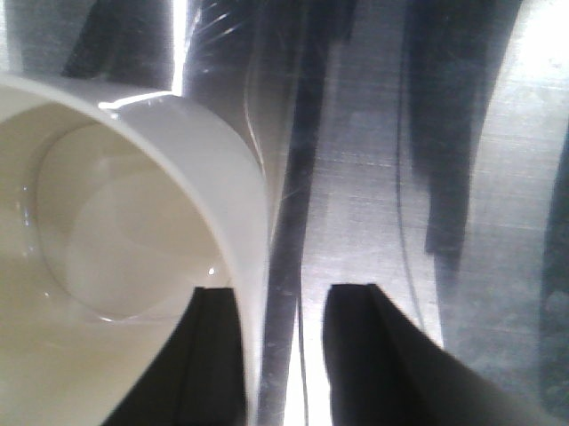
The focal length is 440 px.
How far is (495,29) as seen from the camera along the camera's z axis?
0.168 m

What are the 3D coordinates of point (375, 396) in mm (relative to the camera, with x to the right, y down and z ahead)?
(15, 33, 75)

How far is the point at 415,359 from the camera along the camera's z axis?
0.247ft

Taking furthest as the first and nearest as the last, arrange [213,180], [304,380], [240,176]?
[304,380] → [240,176] → [213,180]

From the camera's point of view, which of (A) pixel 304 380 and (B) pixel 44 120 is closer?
(B) pixel 44 120

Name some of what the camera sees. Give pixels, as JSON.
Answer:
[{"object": "wall", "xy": [253, 266]}]

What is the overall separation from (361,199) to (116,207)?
10.2 cm

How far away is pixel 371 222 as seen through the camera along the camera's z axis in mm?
183

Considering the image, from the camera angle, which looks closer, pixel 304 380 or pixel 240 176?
pixel 240 176

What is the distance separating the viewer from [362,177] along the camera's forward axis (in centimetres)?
18.0

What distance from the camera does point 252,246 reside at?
0.328ft

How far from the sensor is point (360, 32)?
6.68 inches

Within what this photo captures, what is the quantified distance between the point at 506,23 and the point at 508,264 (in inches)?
3.75

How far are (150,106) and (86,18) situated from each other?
0.096 metres

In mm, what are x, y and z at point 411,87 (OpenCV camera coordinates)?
(50, -44, 173)

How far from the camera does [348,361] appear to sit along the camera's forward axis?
85 millimetres

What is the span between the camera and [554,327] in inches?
7.32

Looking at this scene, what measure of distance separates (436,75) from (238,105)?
79mm
